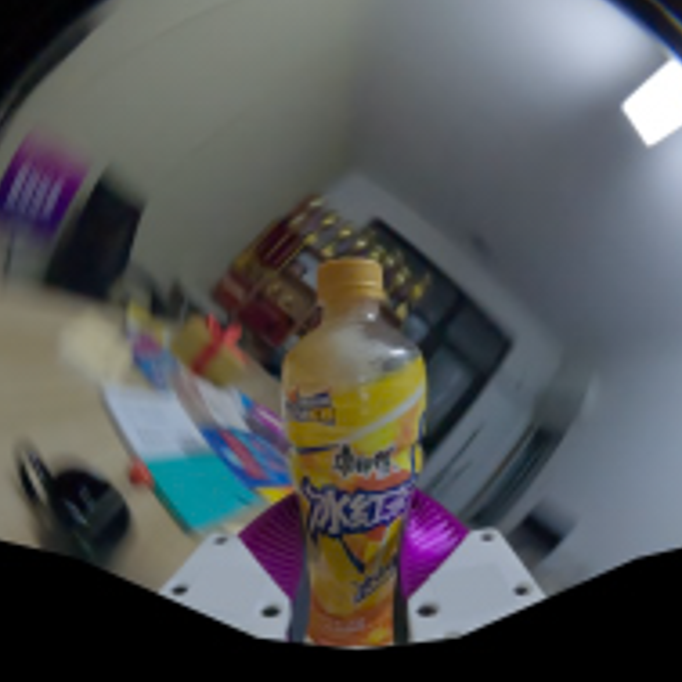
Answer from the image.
Measured in 3D, the distance from the spot at pixel (423, 239) to the spot at pixel (564, 261) is 5.8 feet.
Measured in 3D, the distance from the spot at pixel (167, 452) to the spot at pixel (474, 221) is 10.9 feet.
Measured in 3D, the distance from the spot at pixel (528, 377) to the spot at pixel (456, 142) is 9.7 feet.
Between the spot at pixel (456, 142) and the spot at pixel (423, 239), the one lying at greater depth is the spot at pixel (423, 239).
The distance from the camera to the spot at pixel (474, 221) is 9.6 feet.
The camera is separated from the spot at pixel (167, 452) by 1.3 feet.
